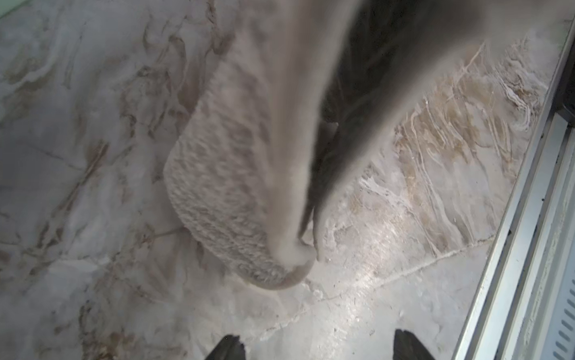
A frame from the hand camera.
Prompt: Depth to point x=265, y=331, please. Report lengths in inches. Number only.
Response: 8.1

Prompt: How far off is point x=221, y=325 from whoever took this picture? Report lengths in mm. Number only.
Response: 202

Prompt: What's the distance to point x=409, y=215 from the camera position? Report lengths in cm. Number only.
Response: 23.9

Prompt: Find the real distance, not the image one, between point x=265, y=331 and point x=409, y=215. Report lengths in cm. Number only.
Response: 15.5

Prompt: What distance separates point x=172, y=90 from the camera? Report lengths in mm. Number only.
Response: 232

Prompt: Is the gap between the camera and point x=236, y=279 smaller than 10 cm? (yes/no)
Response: No.

